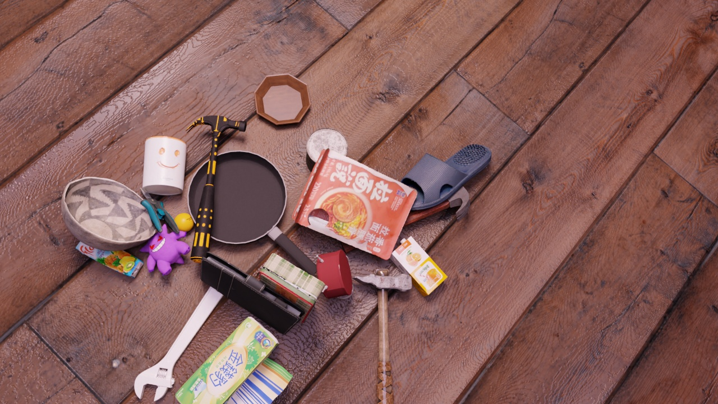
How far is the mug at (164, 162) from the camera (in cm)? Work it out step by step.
Opposite edges: (164, 136), (164, 195)
True size ≈ 12.4 cm
Apparent size = 195 - 136 = 59 px
Focal length ≈ 510 px
Distance from the camera = focal length * true size / apparent size = 510 * 12.4 / 59 = 107.2 cm
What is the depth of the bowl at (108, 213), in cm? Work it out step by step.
Opposite edges: (62, 214), (148, 214)
True size ≈ 16.9 cm
Apparent size = 148 - 62 = 86 px
Distance from the camera = focal length * true size / apparent size = 510 * 16.9 / 86 = 100.2 cm
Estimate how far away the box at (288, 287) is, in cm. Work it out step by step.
Opposite edges: (260, 267), (315, 303)
True size ≈ 12.4 cm
Apparent size = sqrt((315 - 260)^2 + (303 - 267)^2) = 66 px
Distance from the camera = focal length * true size / apparent size = 510 * 12.4 / 66 = 95.8 cm
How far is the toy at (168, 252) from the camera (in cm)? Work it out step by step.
Opposite edges: (185, 231), (149, 271)
True size ≈ 10.8 cm
Apparent size = sqrt((185 - 149)^2 + (271 - 231)^2) = 54 px
Distance from the camera = focal length * true size / apparent size = 510 * 10.8 / 54 = 102.0 cm
